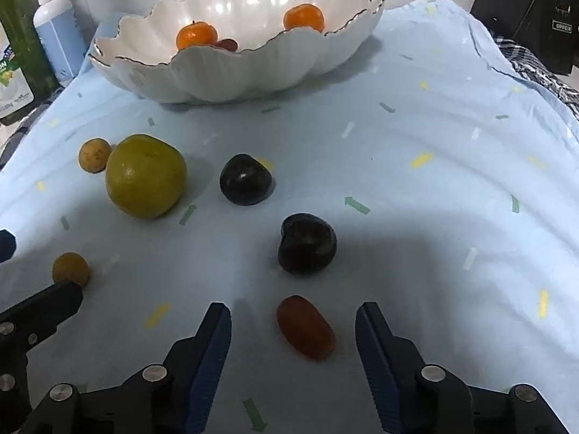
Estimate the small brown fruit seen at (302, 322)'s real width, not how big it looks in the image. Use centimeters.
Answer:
I'd say 1.7 centimeters.
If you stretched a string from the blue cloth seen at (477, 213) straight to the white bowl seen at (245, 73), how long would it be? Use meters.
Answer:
Around 0.169 meters, point to point.
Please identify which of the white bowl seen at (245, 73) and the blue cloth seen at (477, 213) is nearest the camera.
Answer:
The blue cloth is closer.
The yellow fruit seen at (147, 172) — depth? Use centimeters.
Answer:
Its depth is about 15.9 centimeters.
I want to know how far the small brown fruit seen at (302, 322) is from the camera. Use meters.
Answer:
Roughly 0.128 meters from the viewpoint.
